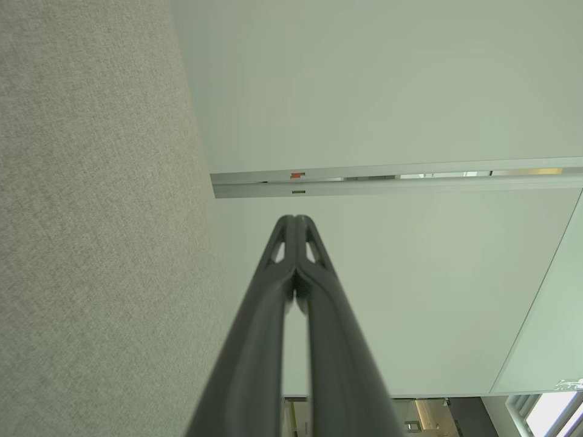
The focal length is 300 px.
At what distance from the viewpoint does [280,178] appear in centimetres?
77.4

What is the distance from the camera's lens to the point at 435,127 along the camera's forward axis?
68.2cm

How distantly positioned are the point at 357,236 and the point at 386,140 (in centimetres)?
28.2

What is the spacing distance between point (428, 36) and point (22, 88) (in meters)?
0.68

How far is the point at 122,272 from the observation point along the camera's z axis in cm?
22.3

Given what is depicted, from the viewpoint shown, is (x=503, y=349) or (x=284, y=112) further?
(x=503, y=349)

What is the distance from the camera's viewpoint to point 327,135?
0.71 meters

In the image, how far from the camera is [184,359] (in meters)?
0.32

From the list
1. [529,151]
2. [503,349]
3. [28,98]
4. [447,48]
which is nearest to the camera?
[28,98]

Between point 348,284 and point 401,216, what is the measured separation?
0.910 feet

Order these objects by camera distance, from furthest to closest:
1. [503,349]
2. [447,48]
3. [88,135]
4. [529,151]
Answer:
[503,349] > [529,151] > [447,48] > [88,135]

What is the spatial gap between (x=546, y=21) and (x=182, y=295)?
81.2 centimetres

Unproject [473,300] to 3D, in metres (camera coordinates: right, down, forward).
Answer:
(0.584, 0.264, 0.963)

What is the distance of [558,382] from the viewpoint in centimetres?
117.9

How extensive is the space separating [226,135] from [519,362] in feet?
4.32

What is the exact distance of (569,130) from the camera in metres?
0.67

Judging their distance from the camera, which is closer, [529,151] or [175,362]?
[175,362]

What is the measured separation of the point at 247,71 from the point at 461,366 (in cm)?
126.2

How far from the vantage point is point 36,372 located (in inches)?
6.07

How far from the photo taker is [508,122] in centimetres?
66.4

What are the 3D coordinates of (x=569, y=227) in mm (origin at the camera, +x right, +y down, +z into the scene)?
(788, 27, 833)

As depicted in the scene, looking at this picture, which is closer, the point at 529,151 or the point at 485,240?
the point at 529,151

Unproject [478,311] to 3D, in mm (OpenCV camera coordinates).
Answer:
(613, 304, 985)
